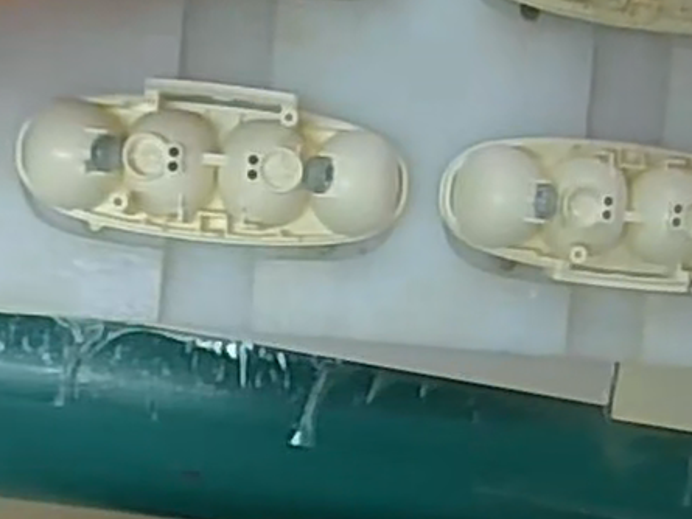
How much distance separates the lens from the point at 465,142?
0.666ft

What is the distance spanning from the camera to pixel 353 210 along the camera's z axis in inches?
7.58

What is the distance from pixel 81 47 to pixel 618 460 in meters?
0.13

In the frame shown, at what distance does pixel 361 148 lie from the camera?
19.0 cm

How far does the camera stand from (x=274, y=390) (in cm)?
22.1

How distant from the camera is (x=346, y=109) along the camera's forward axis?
20.2 cm

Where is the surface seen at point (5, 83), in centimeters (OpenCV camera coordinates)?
(-5.7, -2.9, 19.8)

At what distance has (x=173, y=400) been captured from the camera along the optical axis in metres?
0.22

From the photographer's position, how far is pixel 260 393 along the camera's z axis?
0.726 ft

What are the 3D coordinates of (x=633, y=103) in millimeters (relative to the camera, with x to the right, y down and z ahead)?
(55, -29, 208)

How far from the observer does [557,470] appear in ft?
0.73

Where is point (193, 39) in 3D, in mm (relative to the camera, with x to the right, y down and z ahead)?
(-26, -38, 202)

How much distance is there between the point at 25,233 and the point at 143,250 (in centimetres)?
2.0

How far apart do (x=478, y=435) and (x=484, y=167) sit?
6.0 centimetres

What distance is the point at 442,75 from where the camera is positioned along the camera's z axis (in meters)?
0.20
